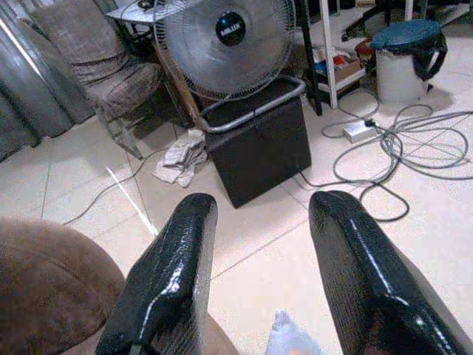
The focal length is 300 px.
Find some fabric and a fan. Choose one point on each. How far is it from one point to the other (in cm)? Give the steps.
Fabric: at (61, 285), depth ≈ 49.5 cm
Fan: at (225, 47), depth ≈ 92.7 cm
Difference across the image ≈ 63.0 cm
Depth difference = 92.7 − 49.5 = 43.2 cm
Distance = √(difference across the image² + depth difference²) = √(63.0² + 43.2²) = 76.4 cm
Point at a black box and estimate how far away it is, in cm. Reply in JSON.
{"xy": [259, 154], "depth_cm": 106.9}
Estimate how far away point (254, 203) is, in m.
1.158
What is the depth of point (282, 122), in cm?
104.0
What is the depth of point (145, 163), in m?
1.605
